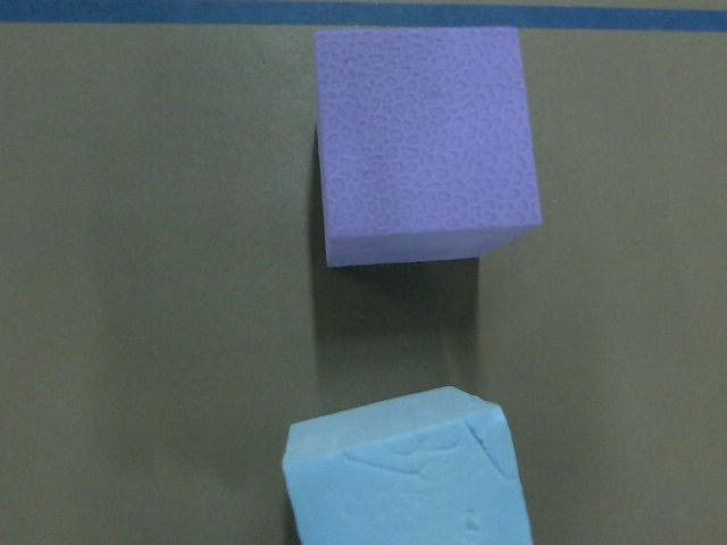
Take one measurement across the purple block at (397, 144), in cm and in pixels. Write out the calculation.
Actual size ≈ 6.1 cm
Edge pixels: (319, 149), (531, 136)
Size in the image = √((531 - 319)² + (149 - 136)²) = 212 px
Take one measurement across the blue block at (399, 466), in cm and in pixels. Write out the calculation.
Actual size ≈ 6.3 cm
Edge pixels: (282, 466), (517, 466)
Size in the image = 517 - 282 = 235 px
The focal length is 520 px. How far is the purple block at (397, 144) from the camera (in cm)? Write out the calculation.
Distance from the camera = focal length · actual size / size in the image = 520 · 6.1 / 212 = 15.0 cm
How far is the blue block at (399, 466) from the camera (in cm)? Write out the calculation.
Distance from the camera = focal length · actual size / size in the image = 520 · 6.3 / 235 = 13.9 cm
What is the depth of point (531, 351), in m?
0.204
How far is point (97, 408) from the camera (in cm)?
18.6
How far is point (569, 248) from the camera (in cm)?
21.0
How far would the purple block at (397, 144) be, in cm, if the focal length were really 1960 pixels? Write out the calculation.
Distance from the camera = focal length · actual size / size in the image = 1960 · 6.1 / 212 = 56.4 cm
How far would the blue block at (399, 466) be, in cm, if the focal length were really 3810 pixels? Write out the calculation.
Distance from the camera = focal length · actual size / size in the image = 3810 · 6.3 / 235 = 102.1 cm
